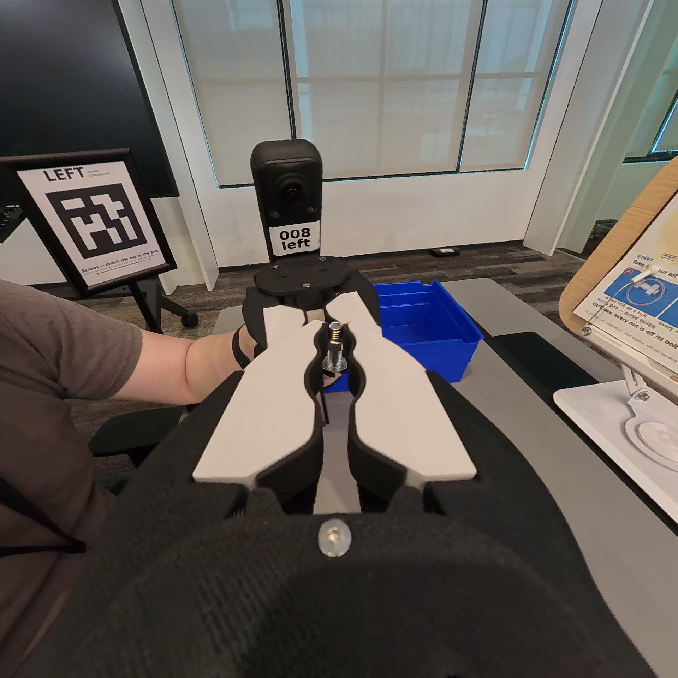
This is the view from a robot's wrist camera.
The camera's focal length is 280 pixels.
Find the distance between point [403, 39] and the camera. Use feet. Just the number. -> 7.2
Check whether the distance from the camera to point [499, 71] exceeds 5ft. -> Yep
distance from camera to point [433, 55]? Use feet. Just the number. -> 7.5
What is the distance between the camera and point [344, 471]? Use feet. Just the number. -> 1.2
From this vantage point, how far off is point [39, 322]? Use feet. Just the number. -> 1.0
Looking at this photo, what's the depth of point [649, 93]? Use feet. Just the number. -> 7.4
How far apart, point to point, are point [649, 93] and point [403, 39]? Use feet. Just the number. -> 6.6
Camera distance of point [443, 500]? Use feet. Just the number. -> 0.2
